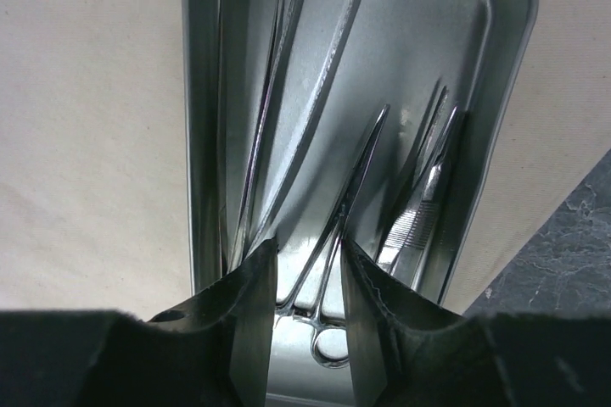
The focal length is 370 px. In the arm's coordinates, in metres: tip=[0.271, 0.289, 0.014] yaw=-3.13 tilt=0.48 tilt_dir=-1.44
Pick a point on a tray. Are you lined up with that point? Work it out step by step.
Tray: at (362, 58)
Spot straight below the gripper: (308, 241)
Error right in the image ≈ 0.018 m
Error up in the image ≈ 0.071 m
Image right, in the arm's axes = (cos(yaw), sin(yaw)) = (cos(-3.13), sin(-3.13)) = (-1.000, -0.012)
Image up, in the arm's axes = (-sin(yaw), cos(yaw)) = (0.012, -1.000)
Move = error right · image right + error up · image up = 0.018 · (-1.000, -0.012) + 0.071 · (0.012, -1.000) = (-0.017, -0.071) m
New position = tip + move = (0.271, 0.289) + (-0.017, -0.071) = (0.254, 0.218) m
Length of the move = √((-0.017)² + (-0.071)²) = 0.073 m
Lined up (within 0.02 m)? 0.073 ≥ 0.02, so no
